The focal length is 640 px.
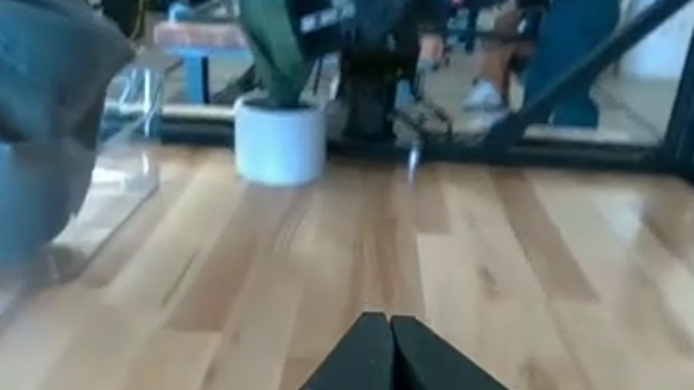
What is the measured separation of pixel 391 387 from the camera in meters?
0.078

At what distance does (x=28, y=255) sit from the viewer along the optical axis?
489 millimetres

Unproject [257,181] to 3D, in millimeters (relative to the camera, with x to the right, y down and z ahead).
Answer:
(-96, -14, 681)

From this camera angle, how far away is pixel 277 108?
68.1cm

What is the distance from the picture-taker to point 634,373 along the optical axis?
39.8 centimetres

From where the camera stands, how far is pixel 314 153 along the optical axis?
0.675 metres

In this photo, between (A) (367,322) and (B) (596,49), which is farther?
(B) (596,49)

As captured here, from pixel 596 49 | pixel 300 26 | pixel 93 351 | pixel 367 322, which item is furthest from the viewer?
pixel 596 49

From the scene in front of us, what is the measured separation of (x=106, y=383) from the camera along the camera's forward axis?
366mm

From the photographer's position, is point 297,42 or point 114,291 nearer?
point 114,291

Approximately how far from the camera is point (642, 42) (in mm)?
768

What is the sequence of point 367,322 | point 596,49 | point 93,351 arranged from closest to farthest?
point 367,322 < point 93,351 < point 596,49

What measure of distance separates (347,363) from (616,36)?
2.373 feet

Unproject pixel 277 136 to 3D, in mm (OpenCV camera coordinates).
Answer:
(-72, -59, 656)

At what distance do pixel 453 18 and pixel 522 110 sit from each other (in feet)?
0.722

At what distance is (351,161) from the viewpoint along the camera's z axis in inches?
29.94

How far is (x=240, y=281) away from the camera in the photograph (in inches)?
18.95

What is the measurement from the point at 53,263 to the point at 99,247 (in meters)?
0.040

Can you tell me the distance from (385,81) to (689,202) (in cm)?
35.8

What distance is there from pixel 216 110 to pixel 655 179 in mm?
564

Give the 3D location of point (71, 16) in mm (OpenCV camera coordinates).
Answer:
(-164, -106, 383)

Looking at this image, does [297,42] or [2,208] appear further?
[297,42]

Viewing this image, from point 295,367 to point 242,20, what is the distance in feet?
1.233
